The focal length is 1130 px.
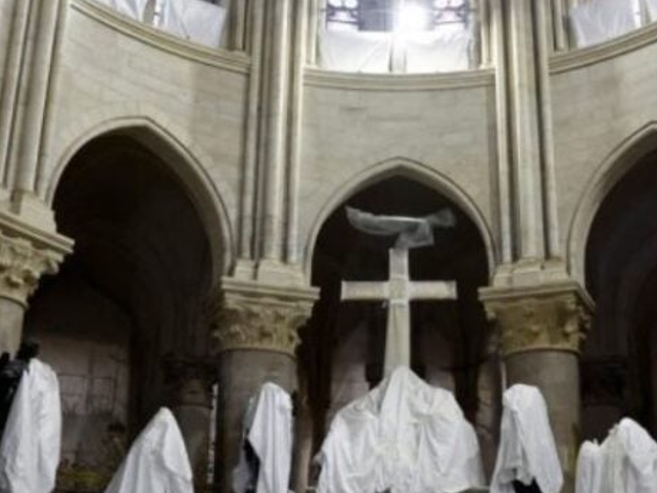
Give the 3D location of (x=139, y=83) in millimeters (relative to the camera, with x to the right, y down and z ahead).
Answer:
(-2632, -2270, 15849)

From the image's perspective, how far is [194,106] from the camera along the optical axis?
53.6 ft

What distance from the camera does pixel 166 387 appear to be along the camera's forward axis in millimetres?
18959

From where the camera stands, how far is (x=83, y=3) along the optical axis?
15407 millimetres

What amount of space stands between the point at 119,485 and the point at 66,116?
19.1 feet

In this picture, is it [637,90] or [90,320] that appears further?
[90,320]

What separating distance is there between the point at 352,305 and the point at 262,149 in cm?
600

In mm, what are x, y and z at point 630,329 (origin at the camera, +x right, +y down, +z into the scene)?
(5417, 1487, 19996)

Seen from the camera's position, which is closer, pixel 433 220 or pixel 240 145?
pixel 433 220

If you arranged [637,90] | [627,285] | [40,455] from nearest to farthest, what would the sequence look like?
1. [40,455]
2. [637,90]
3. [627,285]

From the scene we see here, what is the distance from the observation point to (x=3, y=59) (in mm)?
14120

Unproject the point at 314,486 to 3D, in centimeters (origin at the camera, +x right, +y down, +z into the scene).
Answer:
(-15, 271, 1276)

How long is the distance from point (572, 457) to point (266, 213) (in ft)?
17.4

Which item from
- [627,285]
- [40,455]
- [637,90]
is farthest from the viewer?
[627,285]

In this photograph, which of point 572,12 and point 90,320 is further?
point 90,320

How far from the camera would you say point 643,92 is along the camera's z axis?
15.6m

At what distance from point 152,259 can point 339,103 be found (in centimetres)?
528

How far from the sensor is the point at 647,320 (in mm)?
21476

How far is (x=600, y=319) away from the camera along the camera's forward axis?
19218mm

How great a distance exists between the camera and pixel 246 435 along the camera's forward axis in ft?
44.3

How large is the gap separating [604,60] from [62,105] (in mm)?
7605

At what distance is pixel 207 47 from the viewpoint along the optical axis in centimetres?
1661

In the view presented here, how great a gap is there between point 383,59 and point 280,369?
547 centimetres
